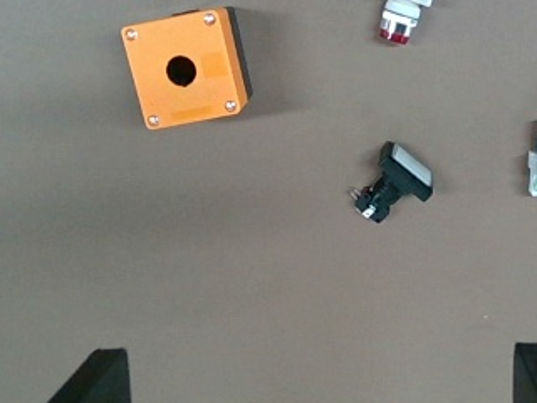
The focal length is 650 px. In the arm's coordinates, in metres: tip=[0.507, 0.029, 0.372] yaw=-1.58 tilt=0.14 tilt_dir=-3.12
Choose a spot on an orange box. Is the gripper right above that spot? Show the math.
Orange box: at (185, 57)
Going straight down, the gripper lands at: (352, 84)
Error right in the image ≈ -0.119 m
Error up in the image ≈ 0.034 m
Image right, in the arm's axes = (cos(yaw), sin(yaw)) = (cos(-1.58), sin(-1.58)) = (-0.009, -1.000)
Image up, in the arm's axes = (-sin(yaw), cos(yaw)) = (1.000, -0.009)
Move = error right × image right + error up × image up = -0.119 × (-0.009, -1.000) + 0.034 × (1.000, -0.009) = (0.035, 0.119) m
New position = tip + move = (0.507, 0.029) + (0.035, 0.119) = (0.542, 0.148) m
Distance to move = √(0.035² + 0.119²) = 0.124 m
Lined up (within 0.02 m)? 0.124 ≥ 0.02, so no
